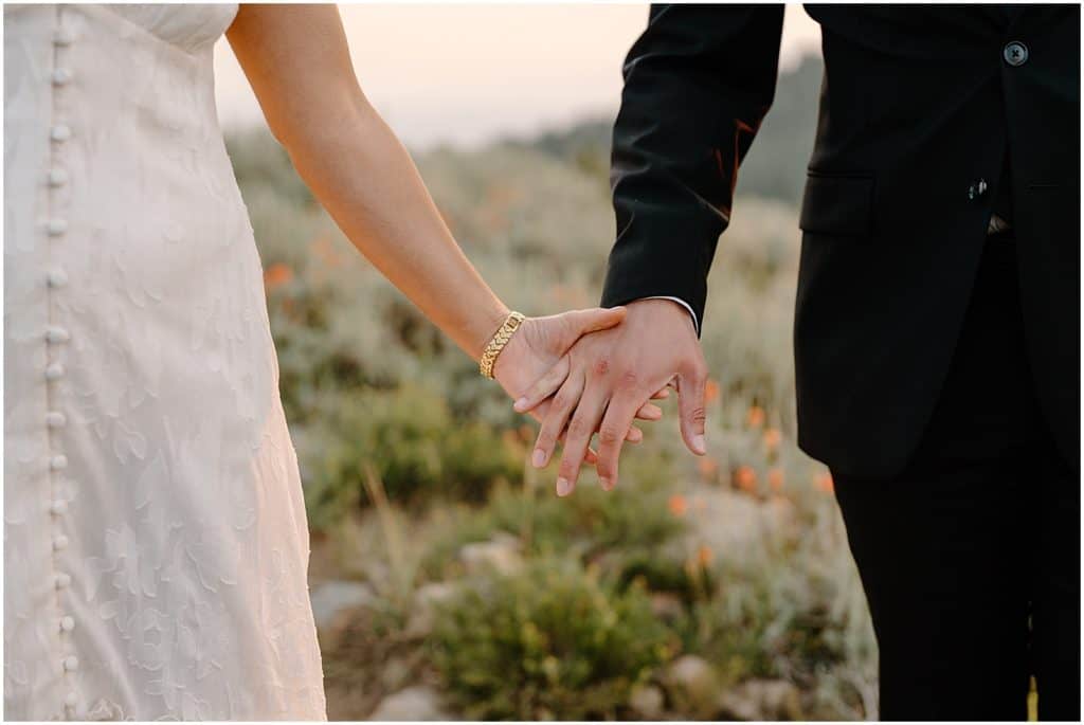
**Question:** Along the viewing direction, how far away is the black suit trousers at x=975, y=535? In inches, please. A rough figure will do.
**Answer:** Roughly 68 in

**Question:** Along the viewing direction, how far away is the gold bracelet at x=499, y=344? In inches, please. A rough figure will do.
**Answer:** Roughly 72 in

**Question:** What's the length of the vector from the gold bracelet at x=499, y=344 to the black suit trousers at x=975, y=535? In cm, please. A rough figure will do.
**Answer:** Roughly 55 cm

